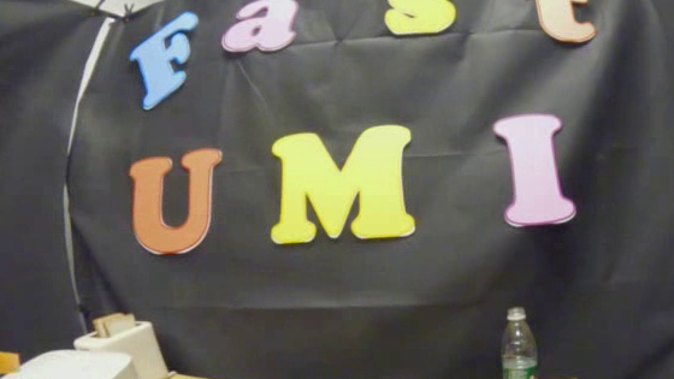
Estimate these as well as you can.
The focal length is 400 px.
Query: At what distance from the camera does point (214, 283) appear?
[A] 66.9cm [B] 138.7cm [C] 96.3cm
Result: C
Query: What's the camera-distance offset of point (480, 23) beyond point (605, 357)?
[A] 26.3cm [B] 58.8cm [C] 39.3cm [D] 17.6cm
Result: A
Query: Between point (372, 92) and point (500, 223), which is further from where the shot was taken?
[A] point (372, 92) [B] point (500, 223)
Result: A
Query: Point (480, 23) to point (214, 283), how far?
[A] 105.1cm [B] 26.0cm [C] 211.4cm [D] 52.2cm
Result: A
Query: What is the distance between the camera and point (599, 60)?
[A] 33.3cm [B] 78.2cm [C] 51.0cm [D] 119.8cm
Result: B
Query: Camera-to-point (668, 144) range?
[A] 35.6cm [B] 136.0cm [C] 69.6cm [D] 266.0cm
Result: C
